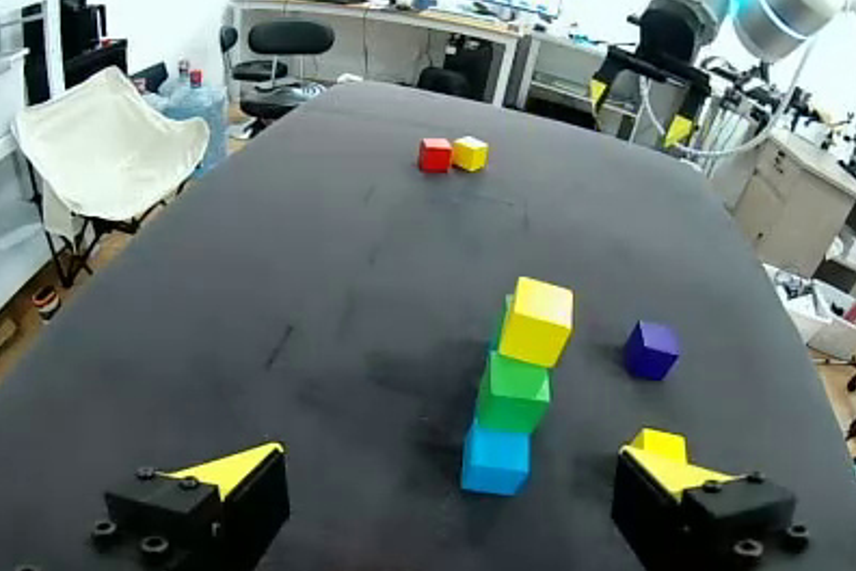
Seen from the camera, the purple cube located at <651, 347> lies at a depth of 305 mm.
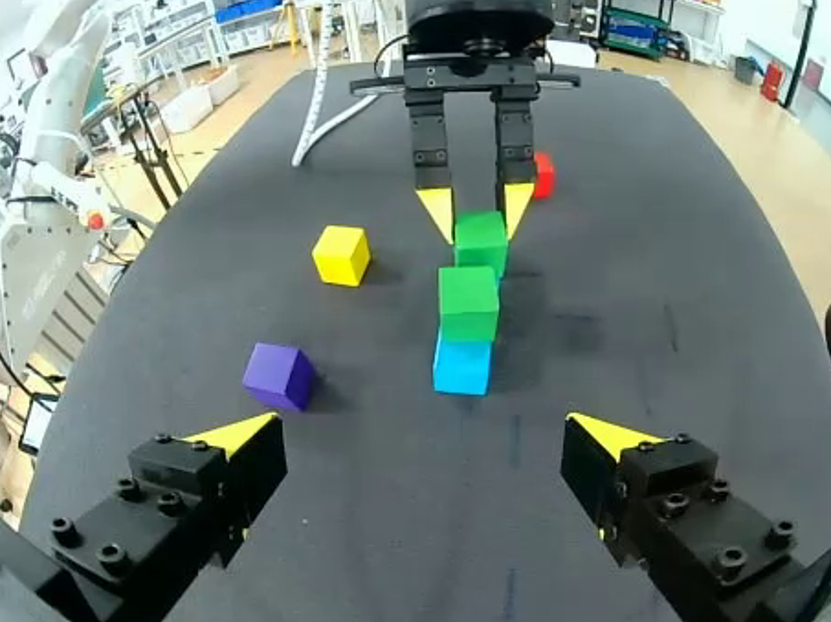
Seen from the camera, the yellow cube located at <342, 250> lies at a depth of 263 mm.
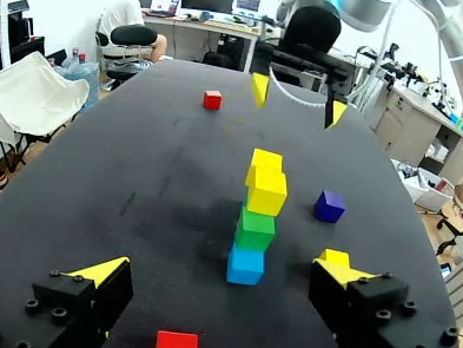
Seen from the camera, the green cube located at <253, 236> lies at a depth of 218 mm.
